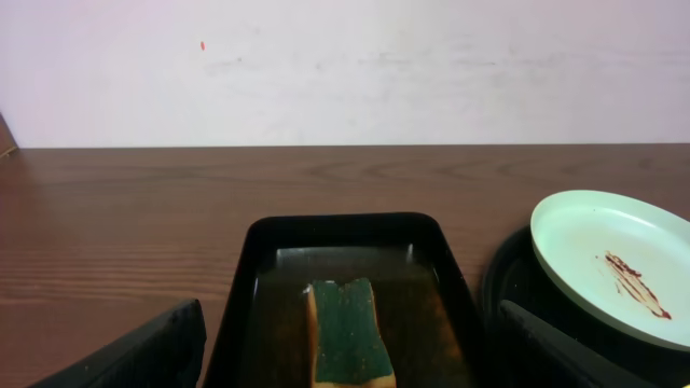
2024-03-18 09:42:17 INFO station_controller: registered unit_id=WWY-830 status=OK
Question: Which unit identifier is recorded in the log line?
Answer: The recorded unit identifier is WWY-830.

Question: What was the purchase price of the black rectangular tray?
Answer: The photo cannot show that.

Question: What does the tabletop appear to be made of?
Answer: The tabletop appears to be made of wood or a wood-effect laminate.

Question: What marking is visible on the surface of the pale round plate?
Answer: A reddish-brown smear.

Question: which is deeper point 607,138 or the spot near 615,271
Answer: point 607,138

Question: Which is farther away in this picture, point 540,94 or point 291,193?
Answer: point 540,94

